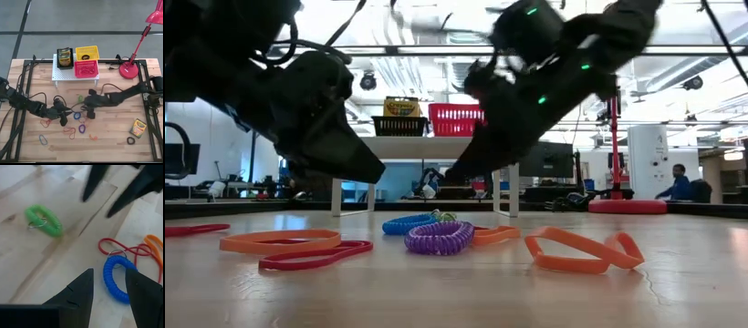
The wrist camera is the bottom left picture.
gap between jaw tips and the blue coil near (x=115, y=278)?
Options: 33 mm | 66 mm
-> 66 mm
